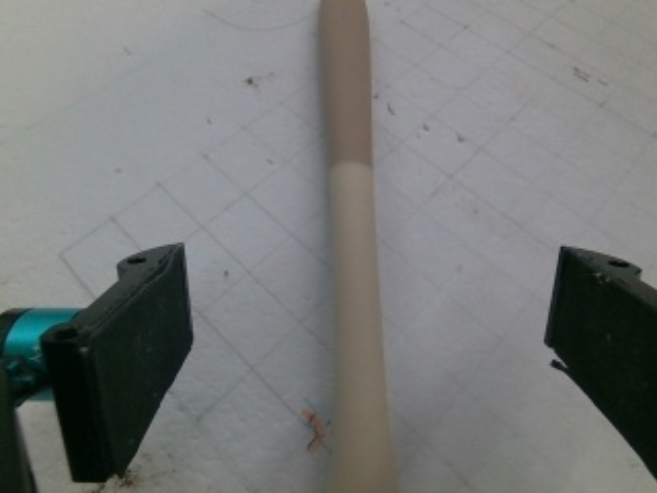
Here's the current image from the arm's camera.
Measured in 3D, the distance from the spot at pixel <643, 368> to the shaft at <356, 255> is 84 mm.
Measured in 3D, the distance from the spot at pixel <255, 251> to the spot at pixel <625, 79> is 182 mm.
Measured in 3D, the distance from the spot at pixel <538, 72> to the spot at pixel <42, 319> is 208 mm.
